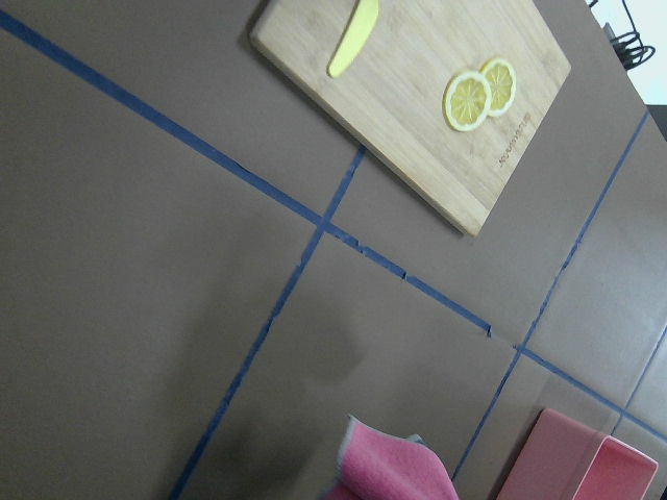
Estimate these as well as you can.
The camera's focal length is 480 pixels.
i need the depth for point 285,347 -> 489 millimeters
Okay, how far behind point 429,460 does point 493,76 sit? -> 103 millimeters
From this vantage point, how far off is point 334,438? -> 552 millimeters
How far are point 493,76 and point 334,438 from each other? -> 435 millimeters
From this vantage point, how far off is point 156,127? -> 376 millimeters
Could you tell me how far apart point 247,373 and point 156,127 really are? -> 242 millimeters
